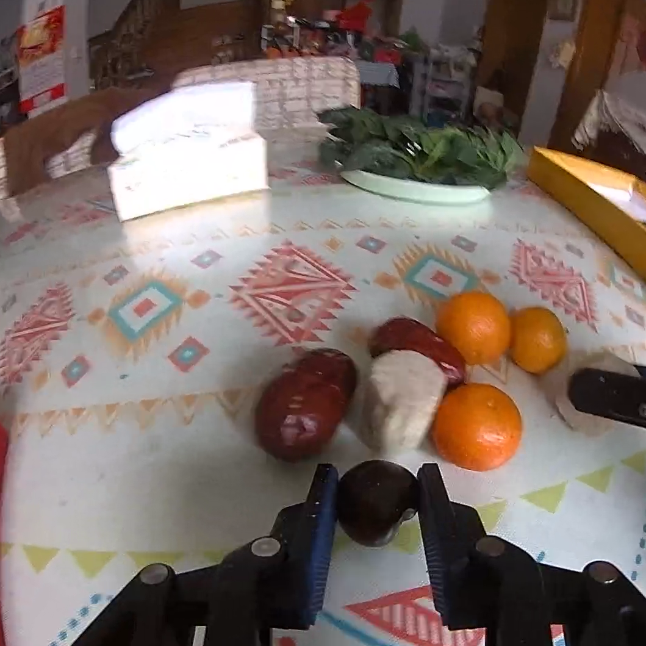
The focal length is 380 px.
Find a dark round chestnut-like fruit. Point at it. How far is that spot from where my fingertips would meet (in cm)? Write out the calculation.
Where the fingertips would meet: pixel (377, 475), depth ≈ 13.1 cm
Dark round chestnut-like fruit: pixel (377, 506), depth ≈ 11.2 cm
Forward = object depth − fingertip depth = 11.2 − 13.1 = -1.9 cm
Right of the fingertips ≈ 0.0 cm
Down from the fingertips ≈ 0.5 cm
Straight-line distance = √(forward² + right² + down²) = √((-1.9)² + 0.0² + 0.5²) = 2.0 cm
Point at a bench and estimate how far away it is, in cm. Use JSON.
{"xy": [318, 86], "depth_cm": 63.2}
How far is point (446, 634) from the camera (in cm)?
10.4
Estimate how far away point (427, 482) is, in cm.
10.8
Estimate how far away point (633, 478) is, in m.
0.148
